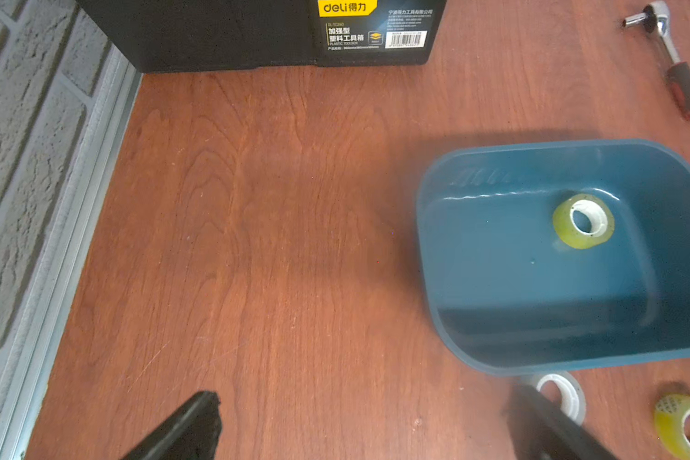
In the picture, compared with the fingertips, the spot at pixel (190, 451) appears lower.
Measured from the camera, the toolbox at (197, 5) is 276 mm away.
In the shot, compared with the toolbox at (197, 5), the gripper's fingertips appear lower.
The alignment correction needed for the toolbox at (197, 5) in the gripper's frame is 152 mm left and 126 mm up.
